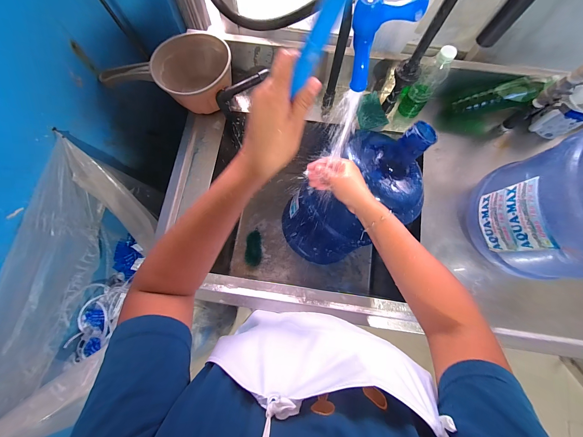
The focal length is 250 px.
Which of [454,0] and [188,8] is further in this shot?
[188,8]

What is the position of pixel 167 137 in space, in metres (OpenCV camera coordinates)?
(-0.403, -0.264, 0.809)

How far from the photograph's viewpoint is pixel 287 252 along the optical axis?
3.059ft

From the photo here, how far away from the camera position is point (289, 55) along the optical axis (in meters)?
0.245

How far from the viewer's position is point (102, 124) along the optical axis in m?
0.597

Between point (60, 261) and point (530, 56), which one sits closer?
point (60, 261)

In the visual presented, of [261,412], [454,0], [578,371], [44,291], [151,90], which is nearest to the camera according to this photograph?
[261,412]

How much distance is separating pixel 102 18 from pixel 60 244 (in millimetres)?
506

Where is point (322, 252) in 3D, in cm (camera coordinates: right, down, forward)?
(9.0, 9.9, 71.8)

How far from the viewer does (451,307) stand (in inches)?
12.94

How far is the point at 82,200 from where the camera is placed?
570 millimetres

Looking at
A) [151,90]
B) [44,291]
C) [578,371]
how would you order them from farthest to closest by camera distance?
1. [578,371]
2. [151,90]
3. [44,291]

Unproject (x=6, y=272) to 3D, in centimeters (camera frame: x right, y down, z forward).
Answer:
(-51.8, 9.8, 45.3)

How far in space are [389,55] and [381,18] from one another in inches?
16.12

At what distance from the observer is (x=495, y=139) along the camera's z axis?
0.699m

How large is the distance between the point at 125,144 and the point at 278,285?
557 millimetres

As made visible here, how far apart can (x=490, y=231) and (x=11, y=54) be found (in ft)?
3.029

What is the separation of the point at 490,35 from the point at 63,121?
0.712m

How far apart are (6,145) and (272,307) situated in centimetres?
56.4

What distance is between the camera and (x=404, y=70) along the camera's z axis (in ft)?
1.688

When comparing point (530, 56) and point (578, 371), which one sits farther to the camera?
point (578, 371)

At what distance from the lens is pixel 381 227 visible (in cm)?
38.9

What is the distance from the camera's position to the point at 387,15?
24.4 cm
